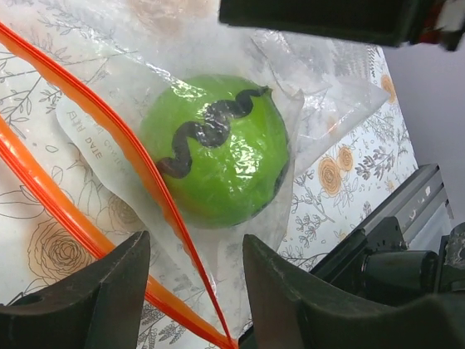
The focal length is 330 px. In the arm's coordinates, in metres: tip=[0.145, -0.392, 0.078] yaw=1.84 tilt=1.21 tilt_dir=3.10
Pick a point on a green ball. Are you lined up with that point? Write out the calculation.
Green ball: pixel (217, 149)
Going straight down, the gripper lands at: (136, 249)
Offset right in the picture ≈ 0.003 m
Offset up in the picture ≈ 0.043 m
Picture right, in the arm's axes = (cos(yaw), sin(yaw)) = (cos(1.84), sin(1.84)) = (-0.266, 0.964)
Picture up, in the arm's axes = (-sin(yaw), cos(yaw)) = (-0.964, -0.266)
Move = offset right × picture right + offset up × picture up = 0.003 × (-0.266, 0.964) + 0.043 × (-0.964, -0.266) = (-0.042, -0.009) m
Goal = tip + move = (0.145, -0.392) + (-0.042, -0.009) = (0.103, -0.401) m
Distance to move = √((-0.042)² + (-0.009)²) = 0.043 m
Lined up (within 0.02 m)? 0.043 ≥ 0.02, so no
